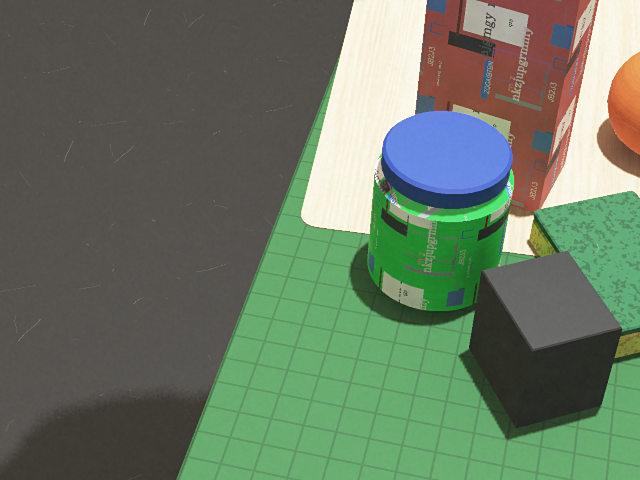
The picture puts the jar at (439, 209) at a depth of 0.77 meters.
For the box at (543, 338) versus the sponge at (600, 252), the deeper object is the sponge.
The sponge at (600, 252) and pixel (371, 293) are 0.14 meters apart.
